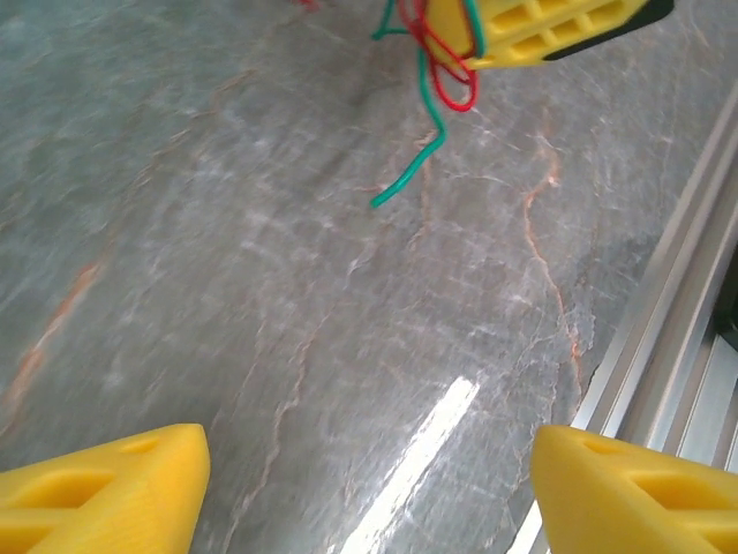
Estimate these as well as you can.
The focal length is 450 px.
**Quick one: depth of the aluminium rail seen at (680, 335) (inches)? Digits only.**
9.9

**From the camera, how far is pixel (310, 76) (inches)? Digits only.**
8.6

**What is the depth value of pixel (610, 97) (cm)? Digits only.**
29.6

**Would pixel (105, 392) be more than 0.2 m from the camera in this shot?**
no

